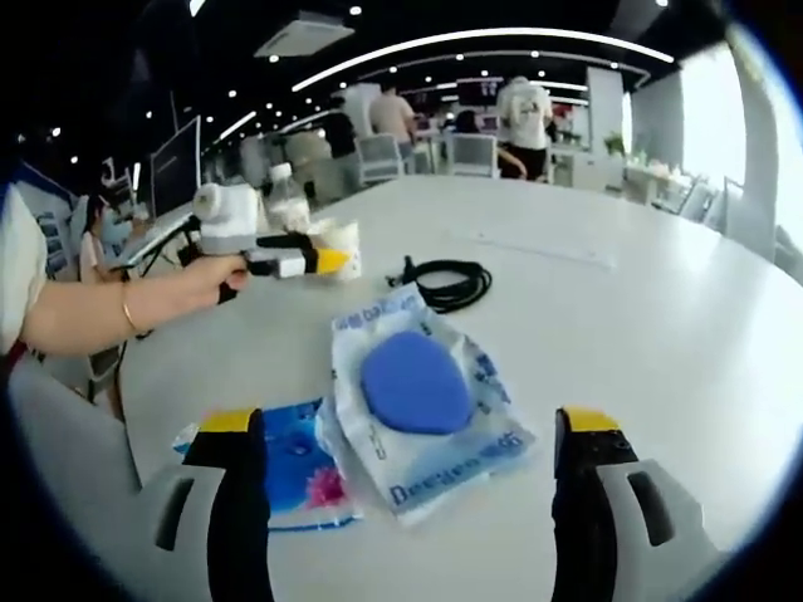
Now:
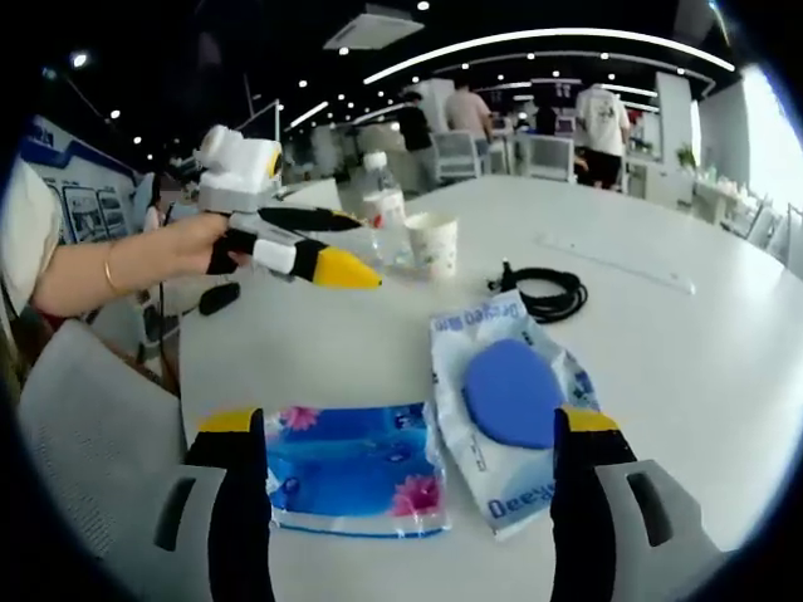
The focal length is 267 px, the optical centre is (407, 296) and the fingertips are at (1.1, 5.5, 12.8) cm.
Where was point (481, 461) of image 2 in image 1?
[381, 450]
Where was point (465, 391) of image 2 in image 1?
[363, 384]
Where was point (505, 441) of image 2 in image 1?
[404, 429]
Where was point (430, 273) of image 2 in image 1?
[335, 276]
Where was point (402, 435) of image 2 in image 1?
[301, 429]
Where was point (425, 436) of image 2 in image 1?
[314, 427]
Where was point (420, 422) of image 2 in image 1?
[320, 417]
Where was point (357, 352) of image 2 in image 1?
[267, 358]
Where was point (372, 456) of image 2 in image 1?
[275, 451]
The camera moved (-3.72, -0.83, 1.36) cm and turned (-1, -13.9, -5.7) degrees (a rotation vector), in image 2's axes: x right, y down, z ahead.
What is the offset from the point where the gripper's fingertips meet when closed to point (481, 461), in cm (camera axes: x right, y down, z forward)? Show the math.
In image 1: (381, 450)
Lens distortion: too large to triangulate
Estimated depth ≈ 14.4 cm
Right of the camera ≈ 4.8 cm
Down from the camera ≈ 10.7 cm
Offset = (right, down, depth) - fingertips = (4.8, 10.7, 14.4) - (1.1, 5.5, 12.8) = (3.7, 5.2, 1.6) cm
Between the fingers? no
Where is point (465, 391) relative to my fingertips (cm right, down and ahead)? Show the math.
In image 1: (363, 384)
Lens distortion: too large to triangulate
Estimated depth ≈ 19.4 cm
Right of the camera ≈ 4.5 cm
Down from the camera ≈ 7.3 cm
Offset = (right, down, depth) - fingertips = (4.5, 7.3, 19.4) - (1.1, 5.5, 12.8) = (3.4, 1.8, 6.6) cm
Between the fingers? no
